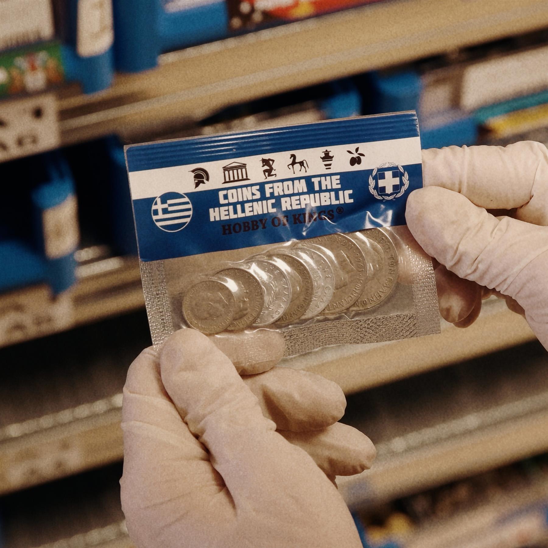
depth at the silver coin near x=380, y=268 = 31.8 cm.
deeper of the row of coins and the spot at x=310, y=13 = The spot at x=310, y=13.
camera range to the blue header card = 30.6 cm.
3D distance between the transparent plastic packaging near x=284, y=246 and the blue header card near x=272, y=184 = 2.3 cm.
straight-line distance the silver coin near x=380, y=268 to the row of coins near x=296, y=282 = 3.1 cm.
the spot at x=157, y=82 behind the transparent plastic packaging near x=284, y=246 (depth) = 5.2 cm.
